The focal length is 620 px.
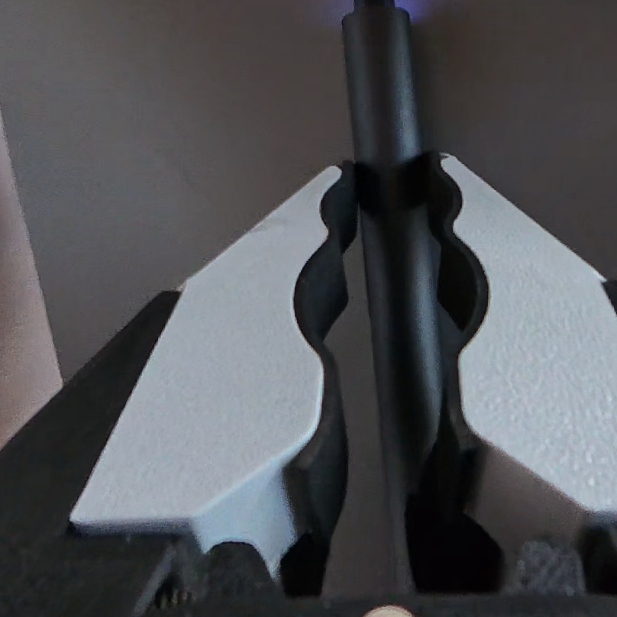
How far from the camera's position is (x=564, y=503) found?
0.214ft

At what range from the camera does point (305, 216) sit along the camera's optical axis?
0.113 m

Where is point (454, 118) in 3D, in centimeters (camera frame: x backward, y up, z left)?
(-14.5, 4.8, -3.7)

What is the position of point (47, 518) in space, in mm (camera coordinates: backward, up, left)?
(-72, -20, 26)

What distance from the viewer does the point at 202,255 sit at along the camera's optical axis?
0.174m

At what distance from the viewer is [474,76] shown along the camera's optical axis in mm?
142

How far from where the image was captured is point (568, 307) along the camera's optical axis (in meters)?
0.087

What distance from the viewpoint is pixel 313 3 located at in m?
0.154

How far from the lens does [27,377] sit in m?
0.231

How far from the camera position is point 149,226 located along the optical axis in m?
0.178

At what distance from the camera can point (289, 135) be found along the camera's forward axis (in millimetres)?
161
